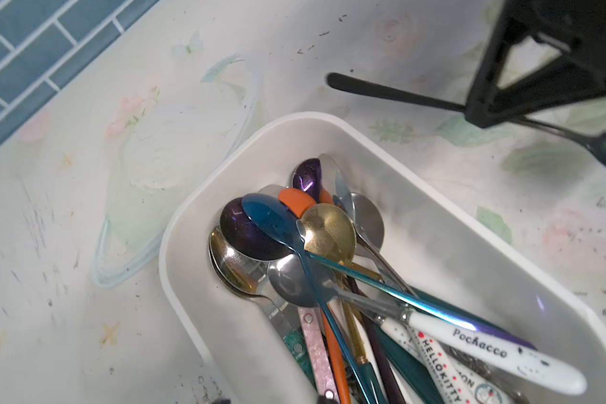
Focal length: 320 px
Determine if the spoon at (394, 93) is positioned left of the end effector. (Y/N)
N
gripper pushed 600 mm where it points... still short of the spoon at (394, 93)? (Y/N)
N
